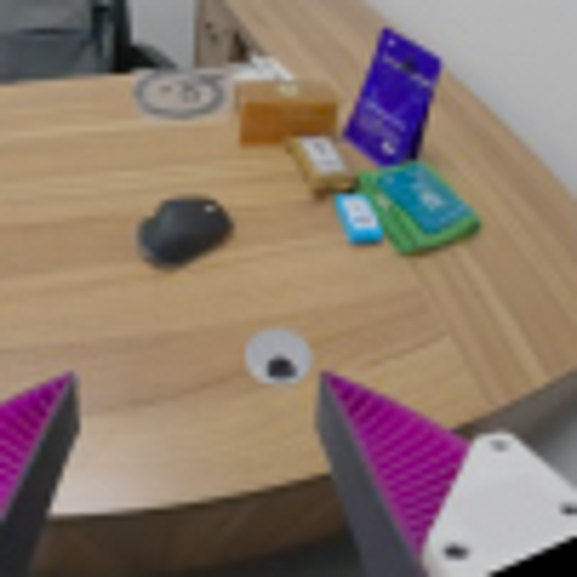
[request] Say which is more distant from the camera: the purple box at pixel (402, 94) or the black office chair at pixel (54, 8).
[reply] The black office chair
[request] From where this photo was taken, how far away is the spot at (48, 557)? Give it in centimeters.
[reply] 56 centimeters
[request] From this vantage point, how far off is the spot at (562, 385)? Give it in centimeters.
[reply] 61 centimeters
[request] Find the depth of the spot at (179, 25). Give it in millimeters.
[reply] 1791 millimeters
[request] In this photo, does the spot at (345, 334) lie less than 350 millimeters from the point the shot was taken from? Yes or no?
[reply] No
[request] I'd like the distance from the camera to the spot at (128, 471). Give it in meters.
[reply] 0.40 meters
